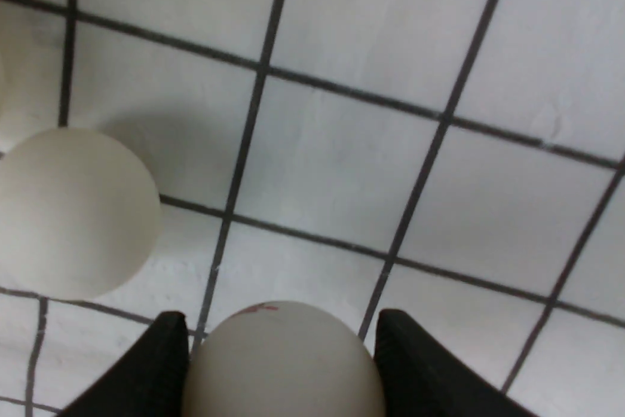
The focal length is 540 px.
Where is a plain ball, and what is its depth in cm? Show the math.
Pixel: (71, 199)
Endpoints: (19, 144), (125, 281)
Span in the image = √((125 − 19)² + (281 − 144)²) = 173 px
True span ≈ 3.7 cm
Depth = focal length × true span ÷ span in the image = 540 × 3.7 ÷ 173 = 11.5 cm
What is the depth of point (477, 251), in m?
0.15
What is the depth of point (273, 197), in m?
0.14
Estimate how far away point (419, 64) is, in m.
0.13
